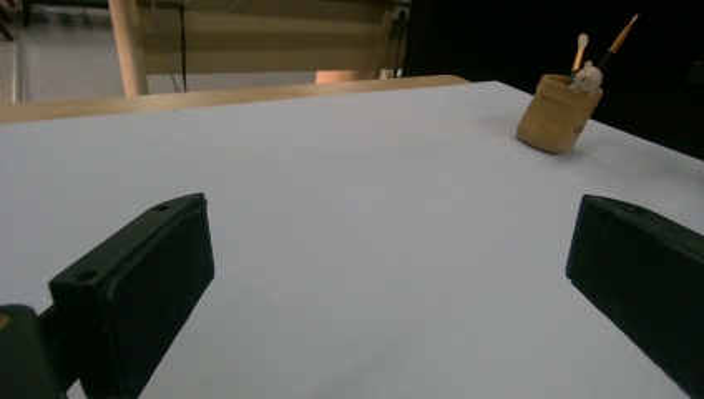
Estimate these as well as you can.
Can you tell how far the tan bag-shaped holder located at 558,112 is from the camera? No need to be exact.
42 centimeters.
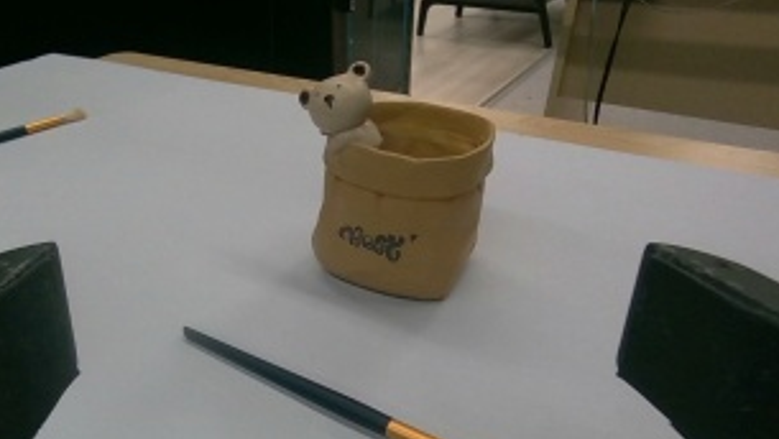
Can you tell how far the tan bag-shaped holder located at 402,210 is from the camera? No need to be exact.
25 centimeters.
